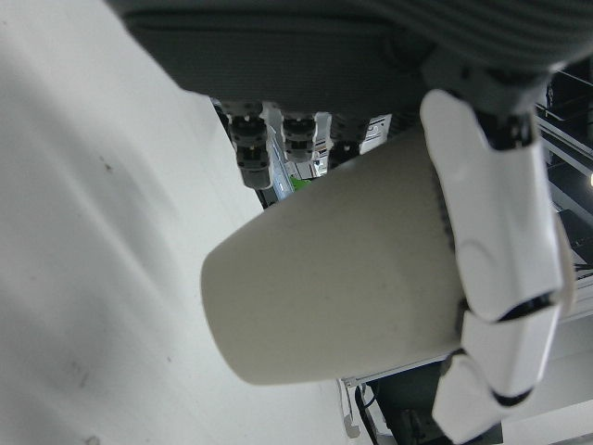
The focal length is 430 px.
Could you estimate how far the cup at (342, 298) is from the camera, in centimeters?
11.0 cm.
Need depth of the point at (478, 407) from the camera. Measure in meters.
0.101 m.
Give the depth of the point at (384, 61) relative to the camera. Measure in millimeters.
79 mm.
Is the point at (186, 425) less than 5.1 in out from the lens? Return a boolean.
False
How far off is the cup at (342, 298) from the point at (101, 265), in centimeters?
13.8 cm.
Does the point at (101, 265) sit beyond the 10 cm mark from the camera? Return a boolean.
True
